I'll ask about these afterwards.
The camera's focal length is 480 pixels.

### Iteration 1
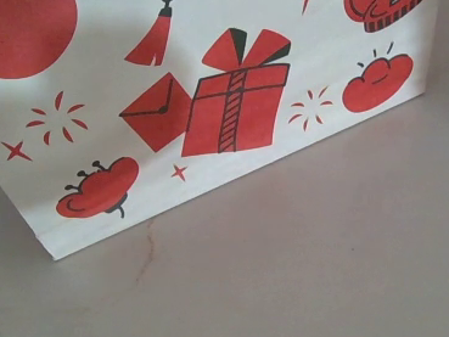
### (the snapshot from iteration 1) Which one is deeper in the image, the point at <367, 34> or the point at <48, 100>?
It would be the point at <367, 34>.

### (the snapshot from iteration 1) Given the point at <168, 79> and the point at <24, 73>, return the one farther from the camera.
The point at <168, 79>, by depth.


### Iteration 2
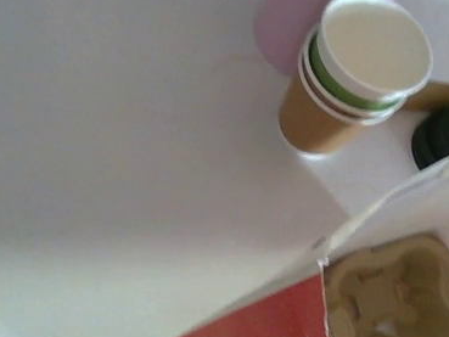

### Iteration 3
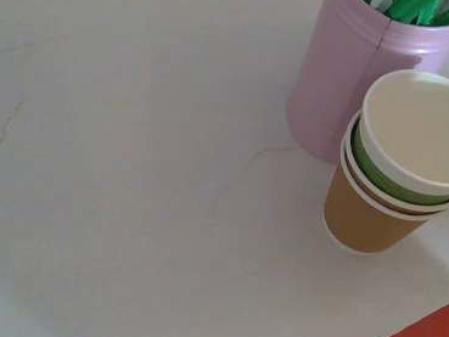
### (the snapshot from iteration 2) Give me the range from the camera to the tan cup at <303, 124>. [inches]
Roughly 15.5 inches.


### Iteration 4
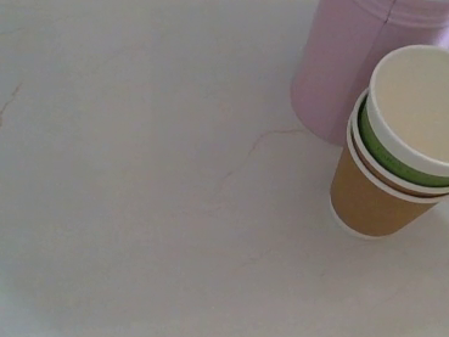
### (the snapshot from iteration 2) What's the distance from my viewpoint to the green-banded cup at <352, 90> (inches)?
Its depth is about 13.0 inches.

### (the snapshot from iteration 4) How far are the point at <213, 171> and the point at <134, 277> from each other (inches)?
It's about 4.1 inches.

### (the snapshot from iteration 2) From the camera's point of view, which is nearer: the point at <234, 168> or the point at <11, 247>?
It looks like the point at <11, 247> is nearer.

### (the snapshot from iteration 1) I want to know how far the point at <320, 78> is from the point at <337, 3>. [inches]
~1.4 inches

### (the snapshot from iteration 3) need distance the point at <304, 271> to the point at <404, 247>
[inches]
3.5 inches or so.

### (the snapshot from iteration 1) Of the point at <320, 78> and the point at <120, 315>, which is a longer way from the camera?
The point at <320, 78> lies farther out.

